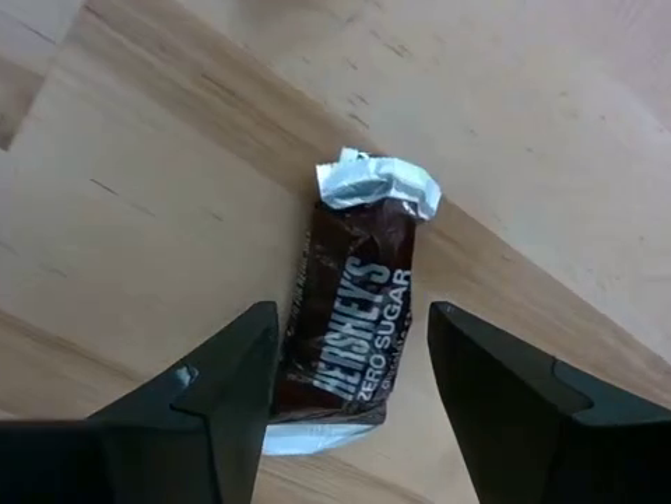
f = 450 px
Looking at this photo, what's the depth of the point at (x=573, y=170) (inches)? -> 4
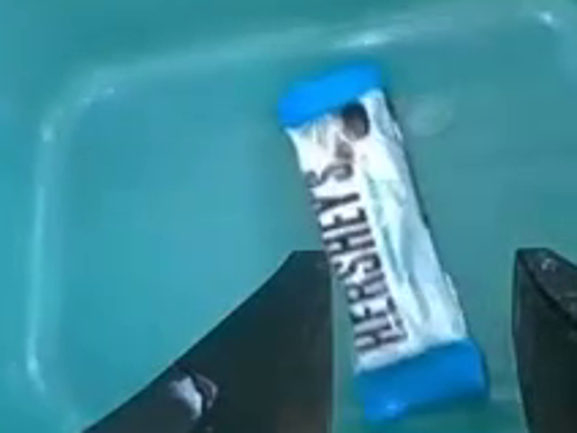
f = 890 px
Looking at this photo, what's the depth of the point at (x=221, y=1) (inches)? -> 10
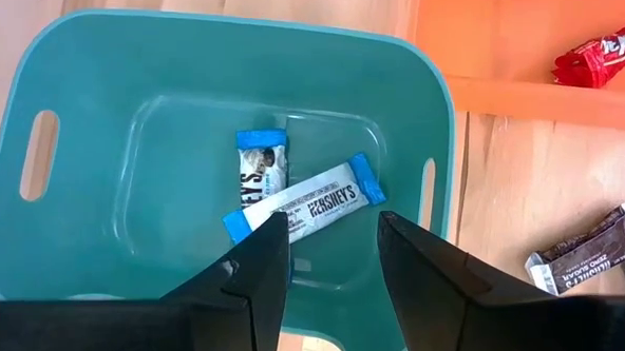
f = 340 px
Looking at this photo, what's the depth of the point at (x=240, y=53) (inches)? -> 7
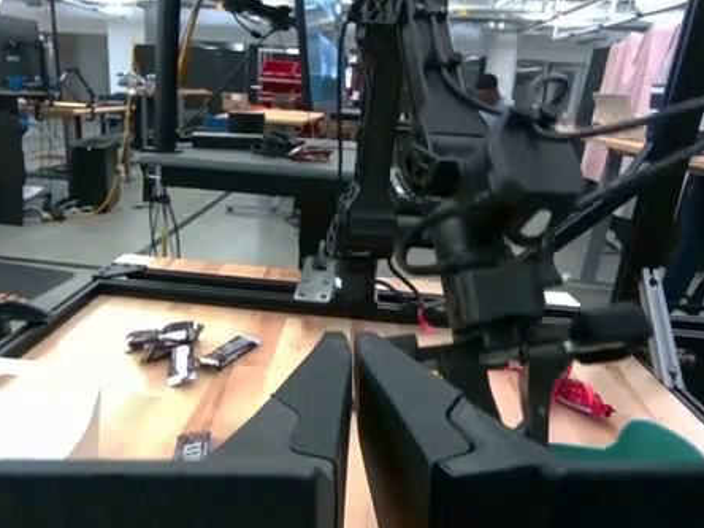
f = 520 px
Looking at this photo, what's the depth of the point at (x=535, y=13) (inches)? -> 172
